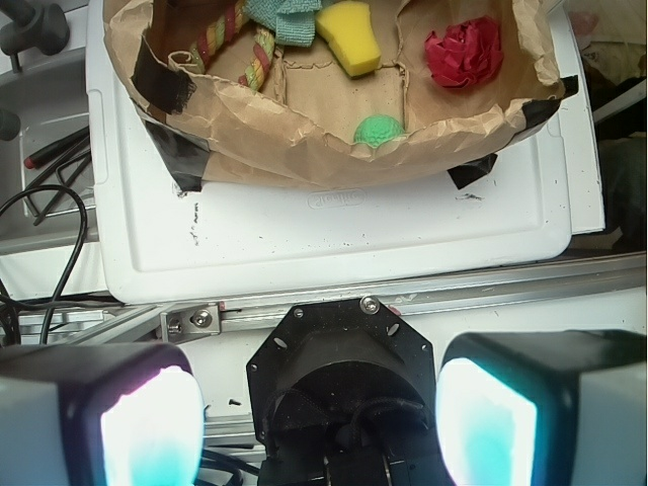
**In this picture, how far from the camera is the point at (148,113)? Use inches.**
6.8 inches

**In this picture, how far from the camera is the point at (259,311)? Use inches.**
11.6 inches

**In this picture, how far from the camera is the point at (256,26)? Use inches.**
11.3 inches

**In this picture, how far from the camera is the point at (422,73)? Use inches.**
11.2 inches

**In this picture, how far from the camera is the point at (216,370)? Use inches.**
12.5 inches

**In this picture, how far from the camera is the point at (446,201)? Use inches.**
11.5 inches

